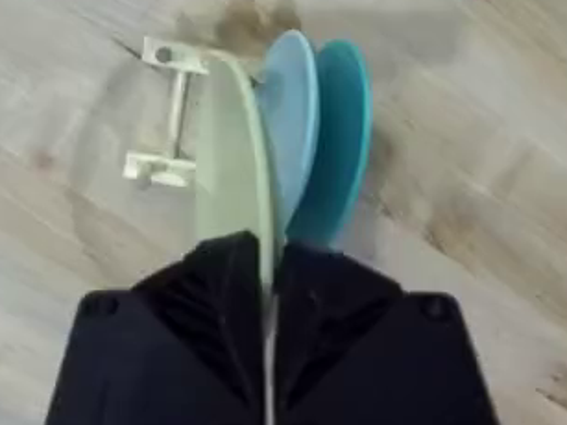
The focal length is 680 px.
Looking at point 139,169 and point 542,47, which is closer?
point 139,169

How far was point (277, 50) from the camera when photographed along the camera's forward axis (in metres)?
0.358

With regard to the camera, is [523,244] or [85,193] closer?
[85,193]

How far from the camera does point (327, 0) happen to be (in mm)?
406

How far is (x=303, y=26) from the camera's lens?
40.7 cm

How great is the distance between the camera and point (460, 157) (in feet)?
1.443

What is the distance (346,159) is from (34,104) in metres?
0.196

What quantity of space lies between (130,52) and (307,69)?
0.436 ft

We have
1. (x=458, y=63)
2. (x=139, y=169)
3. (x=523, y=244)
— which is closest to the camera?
(x=139, y=169)

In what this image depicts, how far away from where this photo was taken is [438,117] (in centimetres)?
43.2

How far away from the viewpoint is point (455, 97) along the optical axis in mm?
430

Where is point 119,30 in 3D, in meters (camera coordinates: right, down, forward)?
(-0.096, -0.107, 0.392)

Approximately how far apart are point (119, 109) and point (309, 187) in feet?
0.434

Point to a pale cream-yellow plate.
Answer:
(231, 161)

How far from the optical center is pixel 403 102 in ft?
1.399

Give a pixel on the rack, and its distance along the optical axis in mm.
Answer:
(180, 117), 404 mm

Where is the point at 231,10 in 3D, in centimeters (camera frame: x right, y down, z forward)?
(-3.1, -12.0, 39.9)

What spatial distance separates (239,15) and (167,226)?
0.445ft

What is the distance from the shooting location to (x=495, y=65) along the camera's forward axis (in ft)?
1.410
